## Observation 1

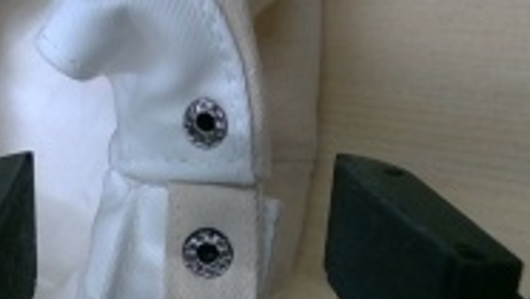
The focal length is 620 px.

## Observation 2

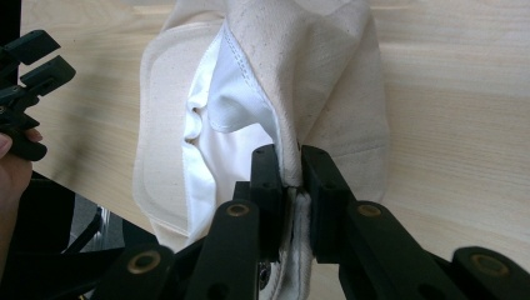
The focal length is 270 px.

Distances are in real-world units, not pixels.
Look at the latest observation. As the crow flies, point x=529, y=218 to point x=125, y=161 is 0.364 meters.
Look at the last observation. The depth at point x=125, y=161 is 0.327 meters.
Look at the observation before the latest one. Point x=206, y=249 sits 0.116 meters from the camera.
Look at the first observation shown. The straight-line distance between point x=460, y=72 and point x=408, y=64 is 0.014 meters.
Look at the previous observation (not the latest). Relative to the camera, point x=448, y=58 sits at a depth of 0.187 meters.
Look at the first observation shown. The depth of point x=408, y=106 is 0.190 meters.
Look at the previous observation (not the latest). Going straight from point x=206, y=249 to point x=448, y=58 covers 0.104 meters.
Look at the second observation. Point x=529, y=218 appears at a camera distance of 0.155 meters.
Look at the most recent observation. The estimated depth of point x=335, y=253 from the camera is 0.078 meters.
